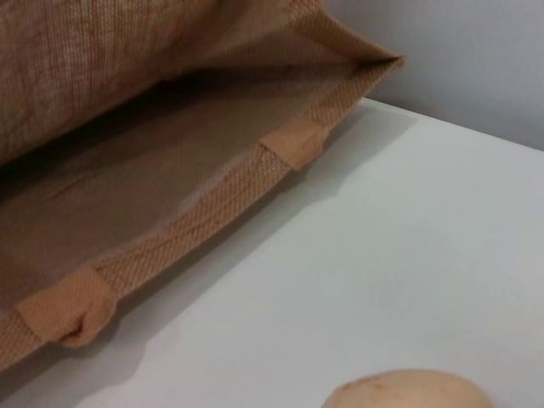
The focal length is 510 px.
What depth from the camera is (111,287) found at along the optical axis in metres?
0.223

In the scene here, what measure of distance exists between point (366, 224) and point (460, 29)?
16.9 centimetres

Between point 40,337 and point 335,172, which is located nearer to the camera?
point 40,337

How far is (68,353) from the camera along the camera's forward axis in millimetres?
231

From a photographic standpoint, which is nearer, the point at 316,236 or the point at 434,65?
the point at 316,236

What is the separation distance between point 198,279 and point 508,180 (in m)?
0.171

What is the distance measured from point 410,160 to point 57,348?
0.210 meters

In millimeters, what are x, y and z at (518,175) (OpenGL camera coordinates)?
(129, 16, -278)

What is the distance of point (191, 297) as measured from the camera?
0.246 meters

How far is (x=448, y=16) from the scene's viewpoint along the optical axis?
0.347 metres

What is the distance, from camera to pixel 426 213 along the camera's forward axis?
0.873ft

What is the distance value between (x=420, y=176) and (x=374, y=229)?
0.050m

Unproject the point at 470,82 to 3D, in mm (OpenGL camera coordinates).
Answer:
(134, 85, -361)

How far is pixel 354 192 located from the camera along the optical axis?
0.286 meters

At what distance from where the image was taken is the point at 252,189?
26.8cm

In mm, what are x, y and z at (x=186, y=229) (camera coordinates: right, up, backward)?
(-44, -12, -249)

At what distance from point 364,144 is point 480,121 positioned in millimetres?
106

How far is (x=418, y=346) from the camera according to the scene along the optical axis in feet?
0.689

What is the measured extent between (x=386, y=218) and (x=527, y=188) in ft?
0.246

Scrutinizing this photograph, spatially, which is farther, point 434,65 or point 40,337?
point 434,65

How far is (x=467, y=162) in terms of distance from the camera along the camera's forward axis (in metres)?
0.293
